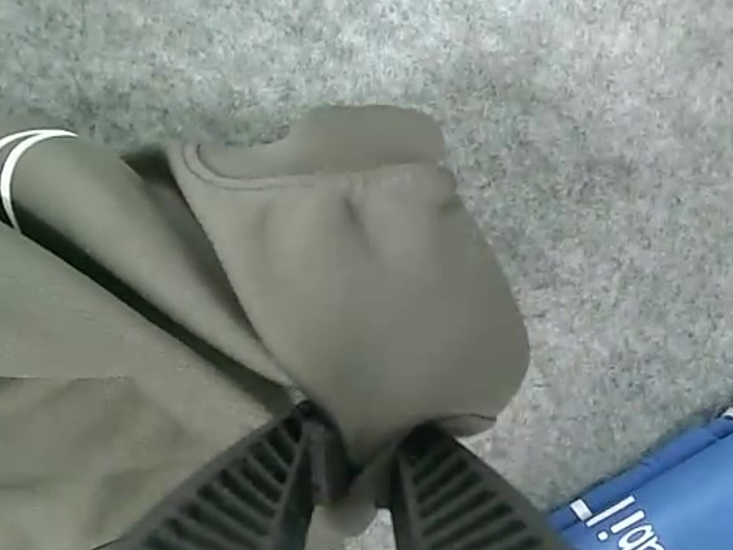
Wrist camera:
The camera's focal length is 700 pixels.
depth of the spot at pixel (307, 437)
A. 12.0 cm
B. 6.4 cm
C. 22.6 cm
A. 12.0 cm
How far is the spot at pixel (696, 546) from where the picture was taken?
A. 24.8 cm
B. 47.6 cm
A. 24.8 cm
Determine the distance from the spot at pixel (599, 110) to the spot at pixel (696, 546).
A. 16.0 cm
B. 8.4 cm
A. 16.0 cm
